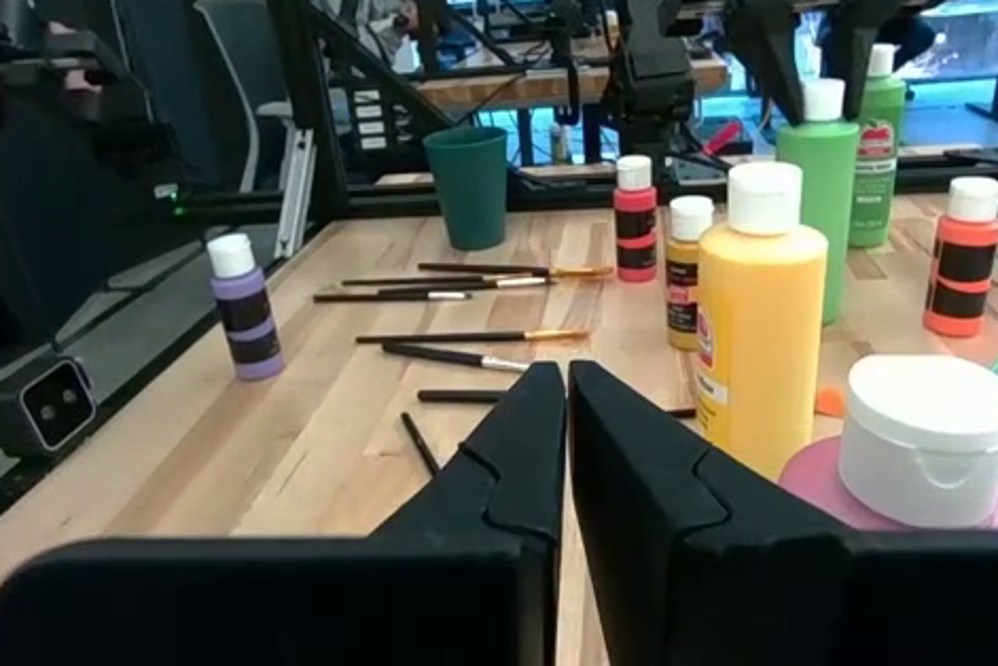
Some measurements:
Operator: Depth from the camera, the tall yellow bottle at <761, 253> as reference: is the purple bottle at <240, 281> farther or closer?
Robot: farther
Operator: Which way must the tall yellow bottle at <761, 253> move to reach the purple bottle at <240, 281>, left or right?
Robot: left
